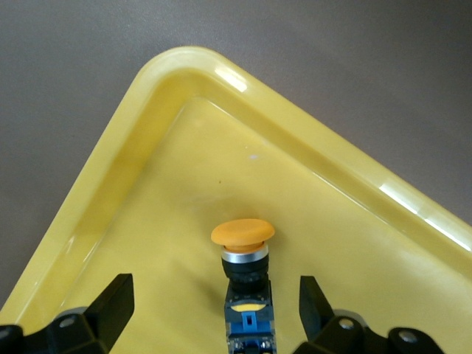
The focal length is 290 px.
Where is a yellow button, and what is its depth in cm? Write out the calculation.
Pixel: (241, 235)
Edge pixels: (211, 236), (271, 236)
Apparent span = 271 − 211 = 60 px
Physical span ≈ 3.7 cm
Depth = focal length × physical span ÷ apparent span = 290 × 3.7 ÷ 60 = 17.9 cm
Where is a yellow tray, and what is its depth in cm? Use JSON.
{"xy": [200, 149], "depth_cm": 19.3}
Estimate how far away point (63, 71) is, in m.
0.196
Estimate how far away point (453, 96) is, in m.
0.177
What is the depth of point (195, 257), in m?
0.202
